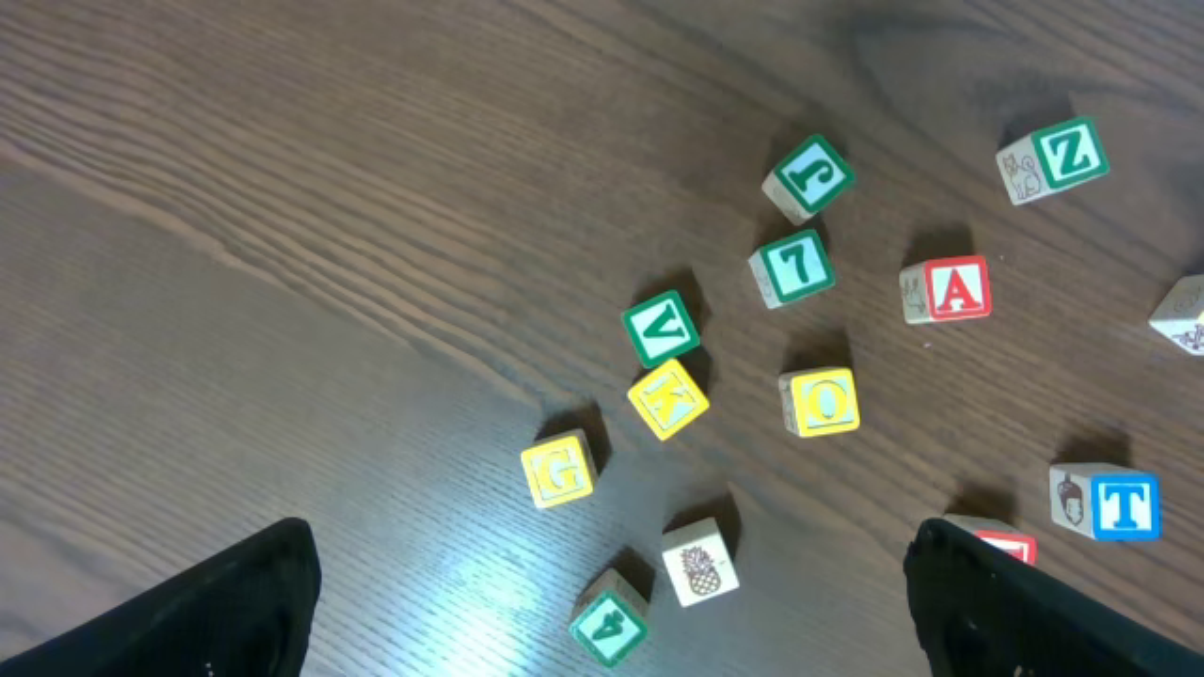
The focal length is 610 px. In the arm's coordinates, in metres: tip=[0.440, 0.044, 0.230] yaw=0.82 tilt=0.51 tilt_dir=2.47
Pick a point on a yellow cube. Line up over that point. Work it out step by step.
Yellow cube: pixel (670, 403)
Where the gripper would land: (621, 423)
Offset right in the image ≈ 0.025 m
Offset up in the image ≈ 0.013 m
Image right, in the arm's axes = (cos(yaw), sin(yaw)) = (cos(0.82), sin(0.82)) = (0.682, 0.731)
Image up, in the arm's axes = (-sin(yaw), cos(yaw)) = (-0.731, 0.682)
Move = offset right × image right + offset up × image up = 0.025 × (0.682, 0.731) + 0.013 × (-0.731, 0.682) = (0.008, 0.027) m
New position = tip + move = (0.440, 0.044) + (0.008, 0.027) = (0.448, 0.071) m
Length of the move = √(0.008² + 0.027²) = 0.028 m
Lined up before the move (within 0.02 m)? 0.028 ≥ 0.02, so no
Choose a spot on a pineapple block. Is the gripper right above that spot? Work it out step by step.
Pineapple block: pixel (697, 555)
Where the gripper would land: (621, 423)
Offset right in the image ≈ 0.038 m
Offset up in the image ≈ -0.061 m
Image right, in the arm's axes = (cos(yaw), sin(yaw)) = (cos(0.82), sin(0.82)) = (0.682, 0.731)
Image up, in the arm's axes = (-sin(yaw), cos(yaw)) = (-0.731, 0.682)
Move = offset right × image right + offset up × image up = 0.038 × (0.682, 0.731) + (-0.061) × (-0.731, 0.682) = (0.071, -0.014) m
New position = tip + move = (0.440, 0.044) + (0.071, -0.014) = (0.511, 0.030) m
Length of the move = √(0.071² + (-0.014)²) = 0.072 m
Lined up (within 0.02 m)? 0.072 ≥ 0.02, so no
